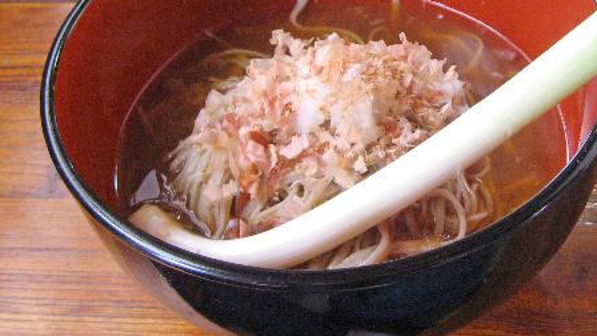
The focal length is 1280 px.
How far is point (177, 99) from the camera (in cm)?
47.5
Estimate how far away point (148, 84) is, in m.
0.476
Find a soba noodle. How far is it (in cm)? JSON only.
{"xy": [321, 136], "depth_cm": 43.1}
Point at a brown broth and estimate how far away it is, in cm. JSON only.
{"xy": [368, 22], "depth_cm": 50.9}
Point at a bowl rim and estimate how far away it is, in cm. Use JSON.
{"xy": [340, 274], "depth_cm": 35.2}
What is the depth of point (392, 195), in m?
0.397
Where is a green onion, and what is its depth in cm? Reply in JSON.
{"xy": [541, 72], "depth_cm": 39.2}
